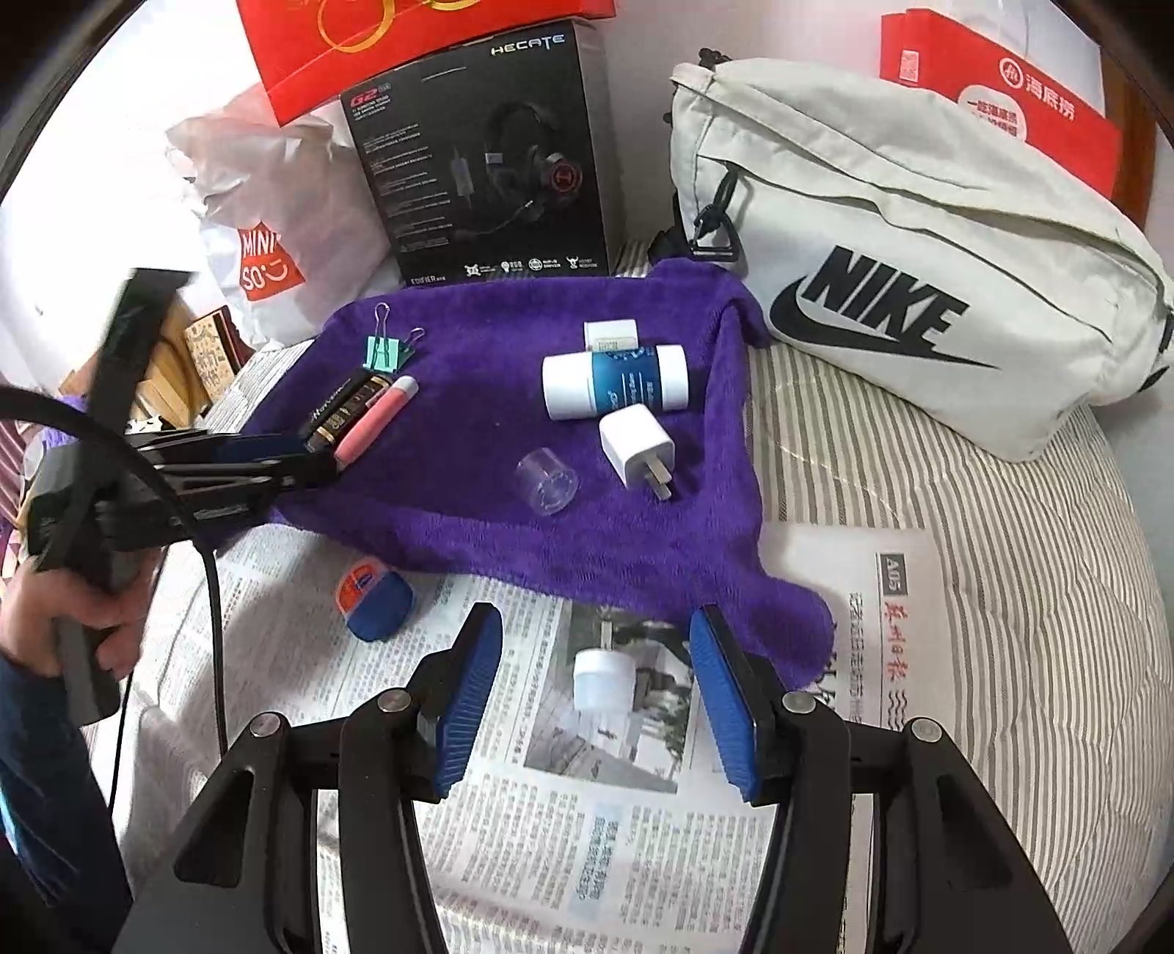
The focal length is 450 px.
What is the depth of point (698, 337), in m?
0.268
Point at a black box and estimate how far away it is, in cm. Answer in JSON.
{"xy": [486, 144], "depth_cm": 26.9}
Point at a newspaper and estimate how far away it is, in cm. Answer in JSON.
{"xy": [580, 833], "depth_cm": 13.4}
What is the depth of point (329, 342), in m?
0.321
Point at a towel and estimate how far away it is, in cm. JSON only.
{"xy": [470, 362], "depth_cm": 30.2}
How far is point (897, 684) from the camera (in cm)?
14.6
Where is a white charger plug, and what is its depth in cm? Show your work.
Pixel: (637, 445)
Edges: (616, 411), (669, 497)
Size in pixels = √((669 - 616)² + (497 - 411)²) = 101 px
True size ≈ 4.8 cm
Depth = focal length · true size / size in pixels = 450 · 4.8 / 101 = 21.4 cm
